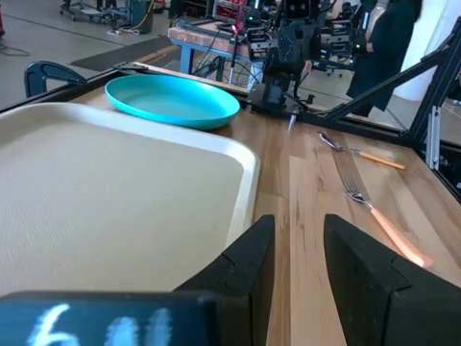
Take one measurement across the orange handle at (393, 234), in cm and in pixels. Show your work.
Physical size ≈ 9.7 cm
Edge pixels: (374, 217), (427, 266)
Size in the image = √((427 − 374)² + (266 − 217)²) = 72 px
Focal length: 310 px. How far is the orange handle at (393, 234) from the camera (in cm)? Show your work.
Distance = focal length × physical size / size in the image = 310 × 9.7 / 72 = 41.8 cm
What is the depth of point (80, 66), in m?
3.106
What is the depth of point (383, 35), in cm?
196.0
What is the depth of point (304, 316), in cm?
27.7
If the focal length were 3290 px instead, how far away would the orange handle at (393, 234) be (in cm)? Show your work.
Distance = focal length × physical size / size in the image = 3290 × 9.7 / 72 = 443.2 cm
